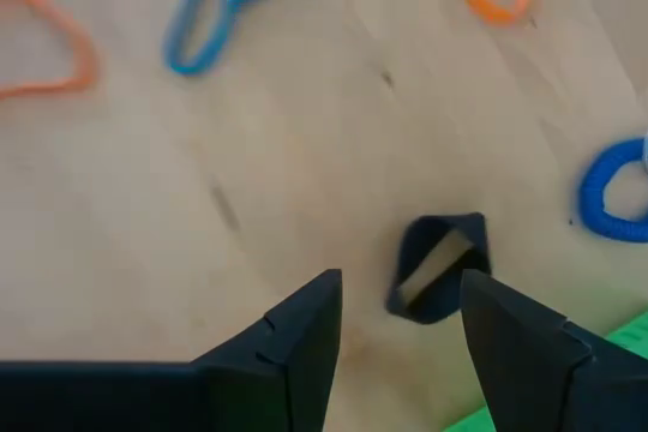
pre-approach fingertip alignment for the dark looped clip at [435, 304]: 1.9 cm right and 3.4 cm down
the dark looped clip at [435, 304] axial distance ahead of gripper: 4.5 cm
